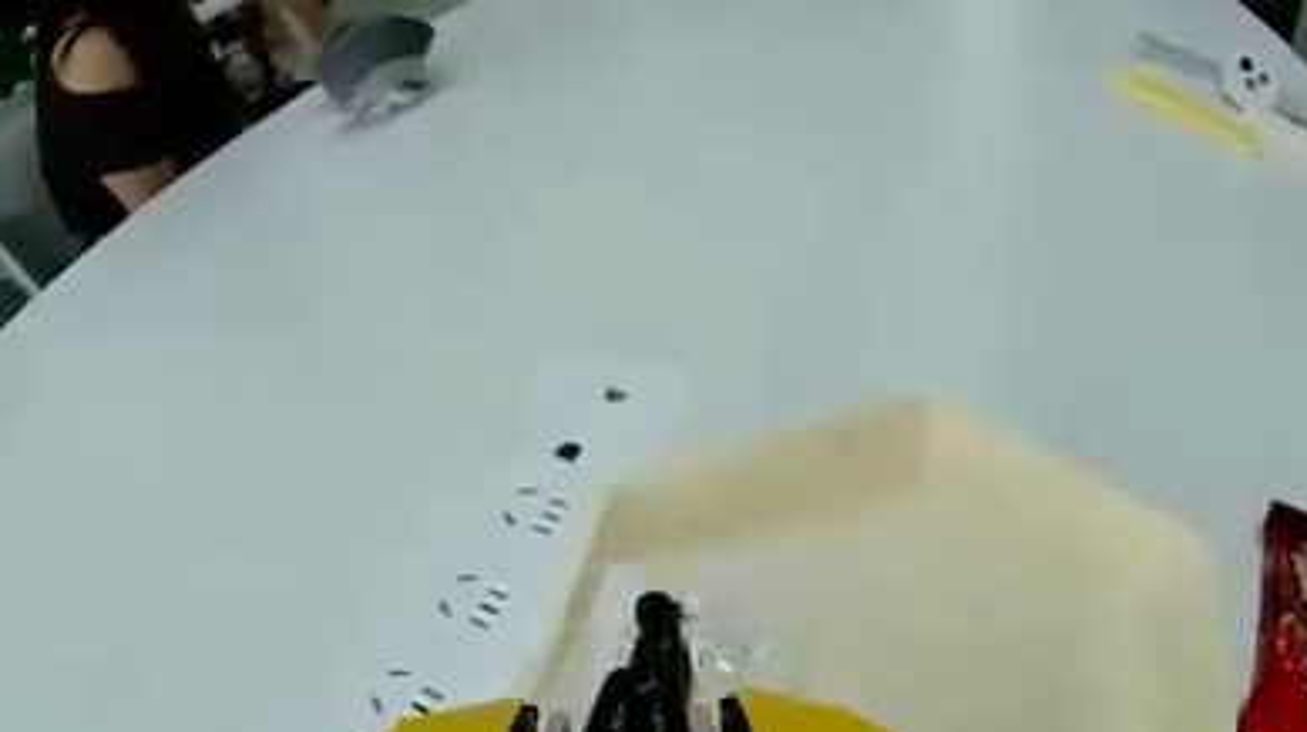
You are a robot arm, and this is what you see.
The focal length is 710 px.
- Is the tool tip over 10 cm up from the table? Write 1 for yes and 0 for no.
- 0
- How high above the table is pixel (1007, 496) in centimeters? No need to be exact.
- 2 cm
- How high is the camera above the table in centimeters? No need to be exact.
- 21 cm
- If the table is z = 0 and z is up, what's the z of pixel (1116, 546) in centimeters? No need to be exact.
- 2 cm
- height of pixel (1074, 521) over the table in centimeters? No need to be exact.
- 2 cm
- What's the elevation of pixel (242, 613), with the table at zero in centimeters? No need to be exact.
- 0 cm
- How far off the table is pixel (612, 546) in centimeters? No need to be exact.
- 3 cm
